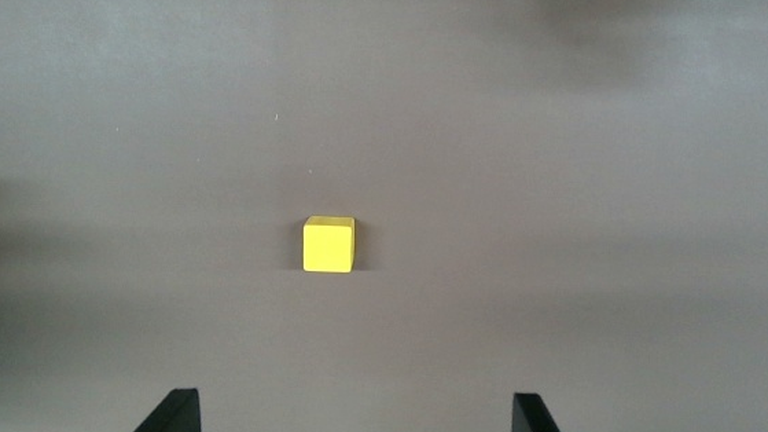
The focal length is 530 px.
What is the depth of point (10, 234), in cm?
58.9
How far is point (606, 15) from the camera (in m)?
0.55
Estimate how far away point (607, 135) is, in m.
0.57
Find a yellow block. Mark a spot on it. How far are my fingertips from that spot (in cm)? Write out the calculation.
Where the fingertips would meet: pixel (361, 406), depth ≈ 16.4 cm
Yellow block: pixel (330, 237), depth ≈ 54.4 cm
Ahead = object depth - fingertip depth = 54.4 - 16.4 = 38.0 cm
Right of the fingertips ≈ -5.6 cm
Down from the fingertips ≈ -3.5 cm
Distance = √(ahead² + right² + down²) = √(38.0² + (-5.6)² + (-3.5)²) = 38.6 cm
